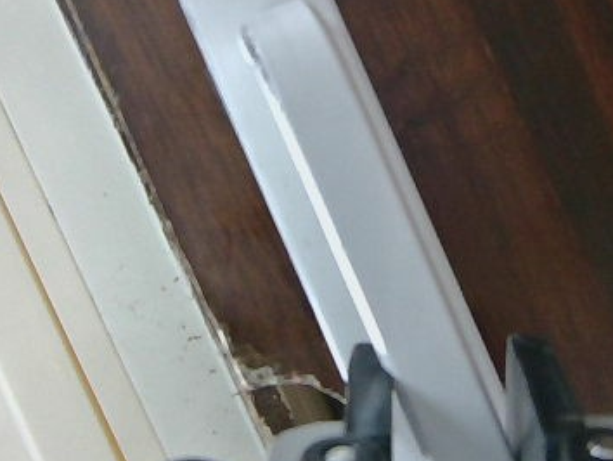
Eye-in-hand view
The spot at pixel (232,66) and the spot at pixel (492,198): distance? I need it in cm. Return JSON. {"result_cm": 6.9}
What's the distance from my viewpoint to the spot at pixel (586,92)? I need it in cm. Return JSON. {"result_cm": 24.6}
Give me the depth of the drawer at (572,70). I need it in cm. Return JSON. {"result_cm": 24.6}
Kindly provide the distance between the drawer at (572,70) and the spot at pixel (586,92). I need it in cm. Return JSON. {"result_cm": 0.8}
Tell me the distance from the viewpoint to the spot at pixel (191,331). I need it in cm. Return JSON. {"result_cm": 25.3}
